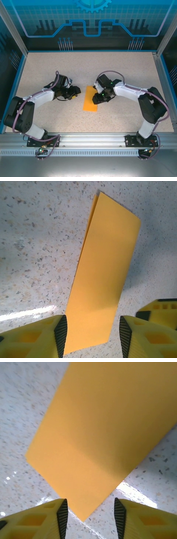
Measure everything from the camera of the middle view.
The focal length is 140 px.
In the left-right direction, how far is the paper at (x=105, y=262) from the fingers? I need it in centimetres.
Right: 1.7 centimetres
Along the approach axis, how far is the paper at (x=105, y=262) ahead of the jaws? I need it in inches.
Roughly 4.4 inches
